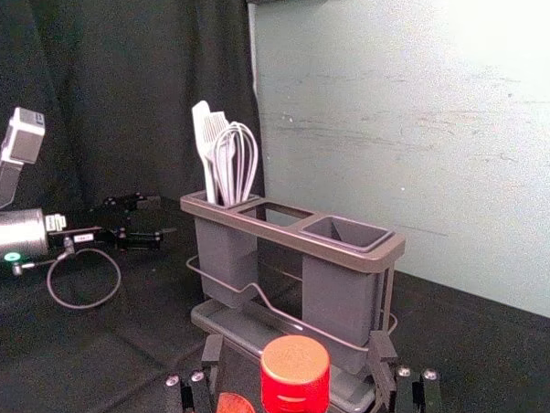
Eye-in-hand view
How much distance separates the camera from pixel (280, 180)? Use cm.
105.0
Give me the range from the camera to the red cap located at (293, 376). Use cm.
13.7
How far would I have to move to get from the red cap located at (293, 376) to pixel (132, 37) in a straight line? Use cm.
88.3
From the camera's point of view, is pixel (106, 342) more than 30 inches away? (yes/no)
no
